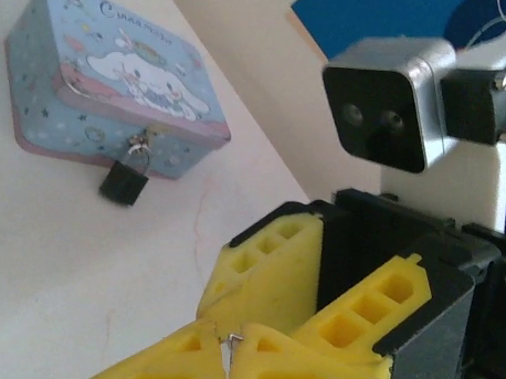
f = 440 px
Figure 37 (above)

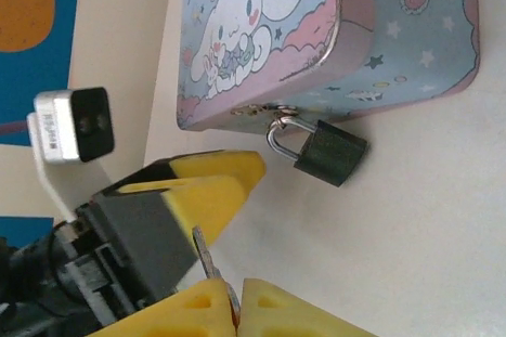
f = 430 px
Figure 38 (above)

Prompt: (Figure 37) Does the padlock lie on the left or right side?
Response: left

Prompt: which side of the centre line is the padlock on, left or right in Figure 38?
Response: right

